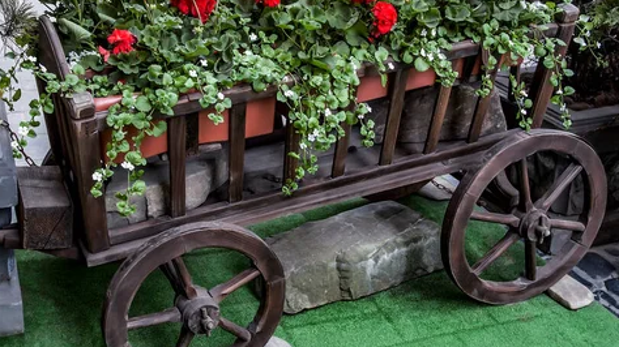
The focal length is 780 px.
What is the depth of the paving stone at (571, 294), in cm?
298.6
